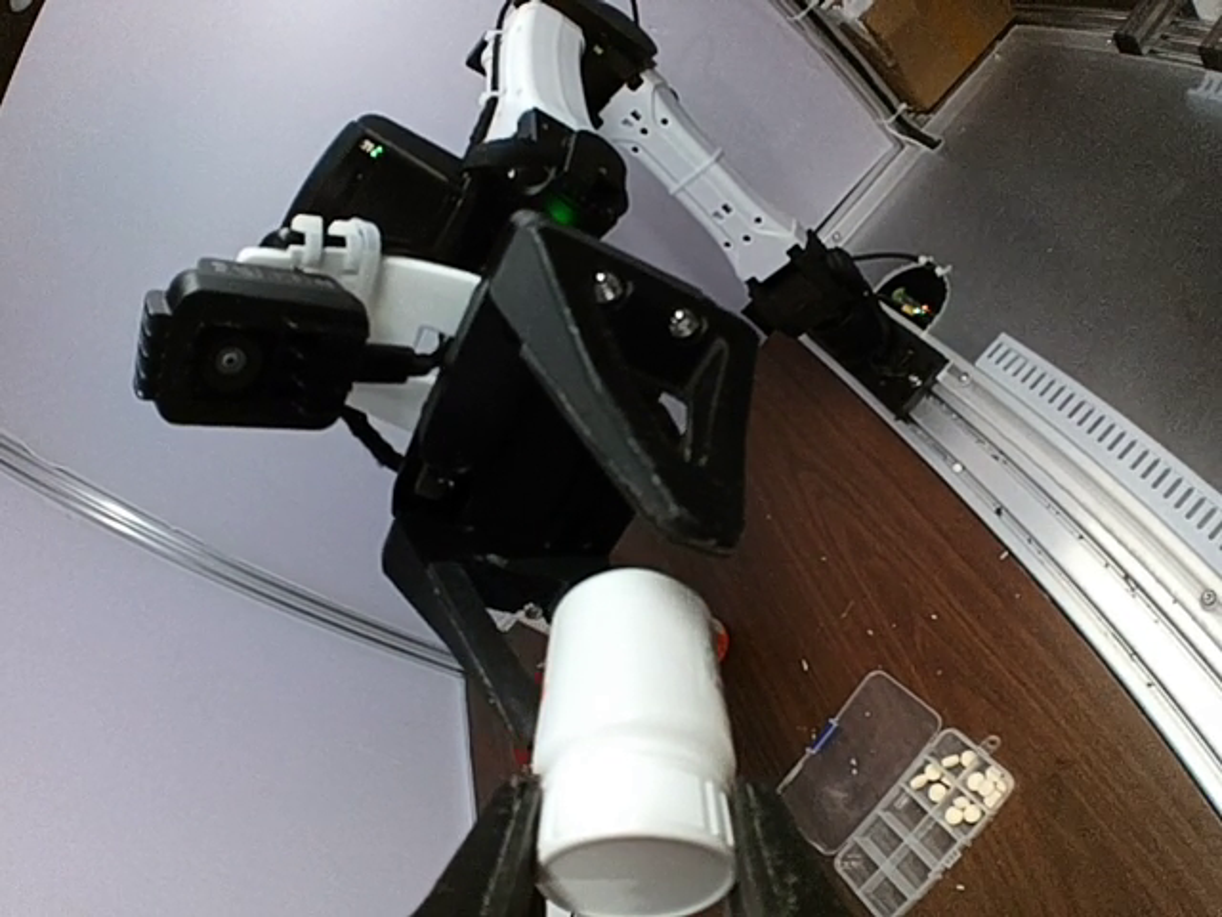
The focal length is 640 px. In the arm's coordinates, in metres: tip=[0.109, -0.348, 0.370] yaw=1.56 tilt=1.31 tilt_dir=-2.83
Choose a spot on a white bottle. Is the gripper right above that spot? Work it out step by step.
White bottle: pixel (634, 749)
Where the gripper would land: (1102, 838)
Error right in the picture ≈ 0.014 m (measured in the arm's xy plane; from this camera angle, the point appears left of the landing spot)
Error up in the picture ≈ 0.005 m
Picture right, in the arm's axes = (cos(yaw), sin(yaw)) = (cos(1.56), sin(1.56)) = (0.011, 1.000)
Picture up, in the arm's axes = (-sin(yaw), cos(yaw)) = (-1.000, 0.011)
Move = error right × picture right + error up × picture up = 0.014 × (0.011, 1.000) + 0.005 × (-1.000, 0.011) = (-0.005, 0.014) m
Goal = tip + move = (0.109, -0.348) + (-0.005, 0.014) = (0.104, -0.334) m
Length of the move = √((-0.005)² + 0.014²) = 0.015 m
Lined up (within 0.02 m)? 0.015 < 0.02, so yes
